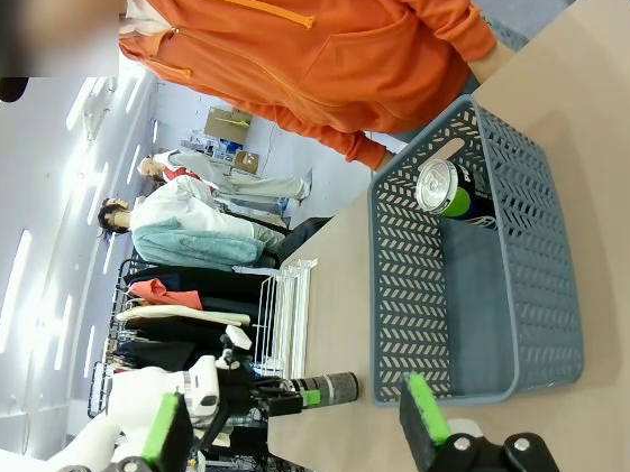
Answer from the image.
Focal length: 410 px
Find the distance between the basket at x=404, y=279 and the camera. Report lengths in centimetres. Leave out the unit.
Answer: 52.0
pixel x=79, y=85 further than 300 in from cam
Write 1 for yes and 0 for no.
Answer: 0
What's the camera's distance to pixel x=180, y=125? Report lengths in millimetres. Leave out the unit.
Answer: 5545
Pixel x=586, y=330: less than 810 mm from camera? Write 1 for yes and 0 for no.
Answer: 1
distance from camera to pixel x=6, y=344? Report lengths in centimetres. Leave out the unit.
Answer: 265.1
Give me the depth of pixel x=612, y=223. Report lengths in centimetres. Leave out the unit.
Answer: 32.6
